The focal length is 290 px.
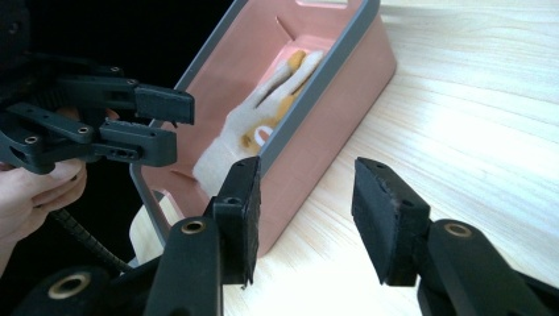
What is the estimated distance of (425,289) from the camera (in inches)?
2.72

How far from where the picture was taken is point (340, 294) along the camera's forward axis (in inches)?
8.68

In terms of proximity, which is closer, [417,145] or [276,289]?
[417,145]

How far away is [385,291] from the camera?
0.664 feet

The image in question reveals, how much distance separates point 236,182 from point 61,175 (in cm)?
17.6

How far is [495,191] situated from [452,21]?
0.161m

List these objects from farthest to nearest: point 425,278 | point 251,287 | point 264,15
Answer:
point 264,15 → point 251,287 → point 425,278

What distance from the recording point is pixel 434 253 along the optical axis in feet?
0.209

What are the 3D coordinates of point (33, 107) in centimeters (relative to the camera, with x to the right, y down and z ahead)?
(-14.2, -2.9, 16.4)

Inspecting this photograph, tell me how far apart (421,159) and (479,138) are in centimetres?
4.1

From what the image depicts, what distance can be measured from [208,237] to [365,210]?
5.2 centimetres

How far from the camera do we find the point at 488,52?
0.226 meters

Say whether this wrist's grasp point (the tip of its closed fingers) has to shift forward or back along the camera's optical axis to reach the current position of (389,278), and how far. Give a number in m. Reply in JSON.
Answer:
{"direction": "back", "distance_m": 0.036}

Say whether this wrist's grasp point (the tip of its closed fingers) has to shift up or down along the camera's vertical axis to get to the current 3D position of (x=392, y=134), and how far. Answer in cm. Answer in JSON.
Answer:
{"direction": "up", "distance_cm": 2.6}

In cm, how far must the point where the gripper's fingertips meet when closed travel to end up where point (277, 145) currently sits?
9.5

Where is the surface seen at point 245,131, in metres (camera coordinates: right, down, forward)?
(-0.034, -0.027, 0.292)

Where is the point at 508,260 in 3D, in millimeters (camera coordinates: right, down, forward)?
(137, 61, 170)

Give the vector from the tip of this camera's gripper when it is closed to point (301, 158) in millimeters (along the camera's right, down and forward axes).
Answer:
(9, -6, 122)

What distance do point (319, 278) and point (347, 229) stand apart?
1.81 inches

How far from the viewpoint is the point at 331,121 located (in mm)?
238

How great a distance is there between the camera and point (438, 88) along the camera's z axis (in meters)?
0.239

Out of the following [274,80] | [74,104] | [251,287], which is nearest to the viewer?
[74,104]

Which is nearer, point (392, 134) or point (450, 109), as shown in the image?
point (450, 109)

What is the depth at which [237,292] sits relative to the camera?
27.9 centimetres

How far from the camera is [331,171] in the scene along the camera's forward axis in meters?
0.269

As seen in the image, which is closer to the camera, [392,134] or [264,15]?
[392,134]

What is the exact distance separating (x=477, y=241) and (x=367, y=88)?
20.5cm
